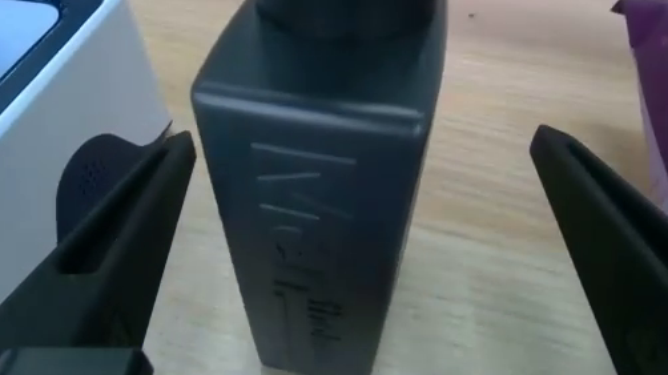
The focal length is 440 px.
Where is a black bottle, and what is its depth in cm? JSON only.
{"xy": [316, 91], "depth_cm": 6.5}
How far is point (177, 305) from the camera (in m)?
0.143
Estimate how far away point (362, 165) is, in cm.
6.8
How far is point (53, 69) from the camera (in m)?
0.131
